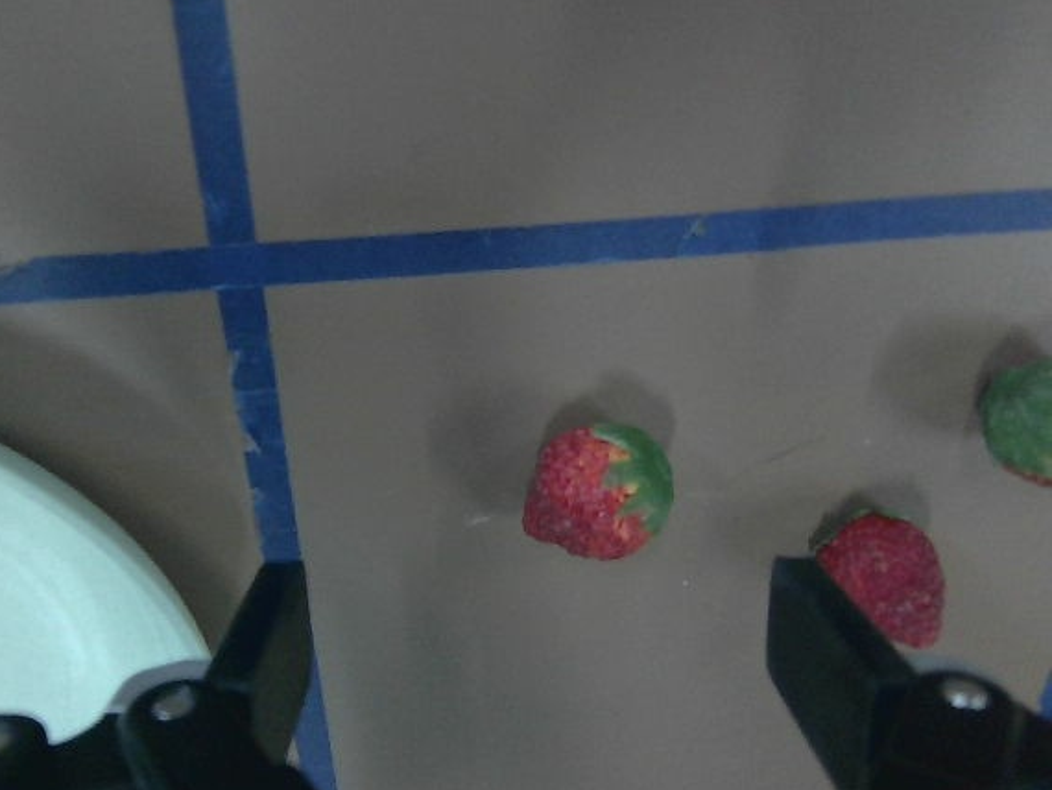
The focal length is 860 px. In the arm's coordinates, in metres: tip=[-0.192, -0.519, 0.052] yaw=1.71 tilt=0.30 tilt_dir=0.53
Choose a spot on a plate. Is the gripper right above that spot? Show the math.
Plate: at (15, 604)
Spot straight below the gripper: (499, 437)
Error right in the image ≈ -0.117 m
Error up in the image ≈ -0.031 m
Image right, in the arm's axes = (cos(yaw), sin(yaw)) = (cos(1.71), sin(1.71)) = (-0.139, 0.990)
Image up, in the arm's axes = (-sin(yaw), cos(yaw)) = (-0.990, -0.139)
Move = error right × image right + error up × image up = -0.117 × (-0.139, 0.990) + (-0.031) × (-0.990, -0.139) = (0.047, -0.112) m
Goal = tip + move = (-0.192, -0.519) + (0.047, -0.112) = (-0.145, -0.631) m
Distance to move = √(0.047² + (-0.112)²) = 0.121 m
Lined up (within 0.02 m)? 0.121 ≥ 0.02, so no
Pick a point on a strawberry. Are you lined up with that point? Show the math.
Strawberry: at (602, 486)
Spot straight below the gripper: (499, 437)
Error right in the image ≈ 0.020 m
Error up in the image ≈ -0.001 m
Image right, in the arm's axes = (cos(yaw), sin(yaw)) = (cos(1.71), sin(1.71)) = (-0.139, 0.990)
Image up, in the arm's axes = (-sin(yaw), cos(yaw)) = (-0.990, -0.139)
Move = error right × image right + error up × image up = 0.020 × (-0.139, 0.990) + (-0.001) × (-0.990, -0.139) = (-0.002, 0.020) m
Goal = tip + move = (-0.192, -0.519) + (-0.002, 0.020) = (-0.194, -0.499) m
Distance to move = √((-0.002)² + 0.020²) = 0.02010 m
Lined up (within 0.02 m)? 0.02010 ≥ 0.02, so no
